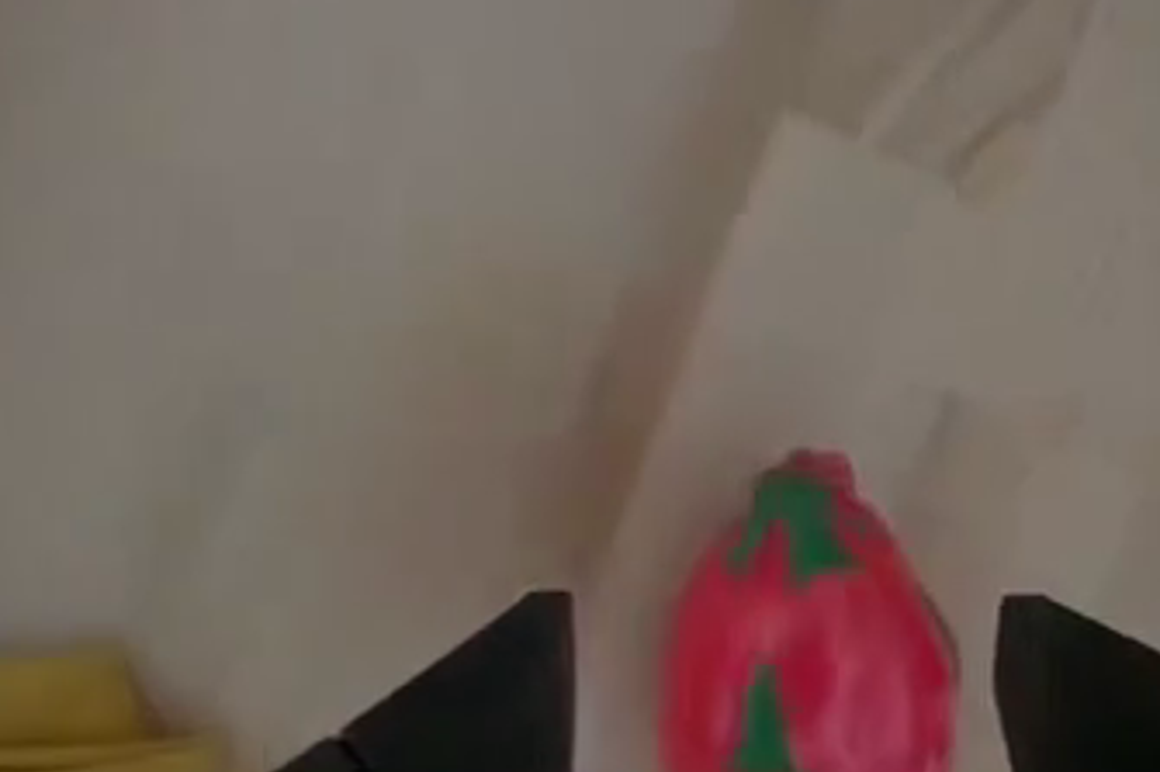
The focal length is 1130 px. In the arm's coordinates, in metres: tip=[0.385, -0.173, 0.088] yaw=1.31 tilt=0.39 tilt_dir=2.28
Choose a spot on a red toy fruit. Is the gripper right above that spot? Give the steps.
Red toy fruit: at (812, 656)
Where the gripper would land: (627, 553)
Error right in the image ≈ 0.019 m
Error up in the image ≈ -0.010 m
Image right, in the arm's axes = (cos(yaw), sin(yaw)) = (cos(1.31), sin(1.31)) = (0.258, 0.966)
Image up, in the arm's axes = (-sin(yaw), cos(yaw)) = (-0.966, 0.258)
Move = error right · image right + error up · image up = 0.019 · (0.258, 0.966) + (-0.010) · (-0.966, 0.258) = (0.015, 0.016) m
Target = tip + move = (0.385, -0.173) + (0.015, 0.016) = (0.400, -0.157) m
Distance to move = √(0.015² + 0.016²) = 0.022 m
Lined up (within 0.02 m)? 0.022 ≥ 0.02, so no
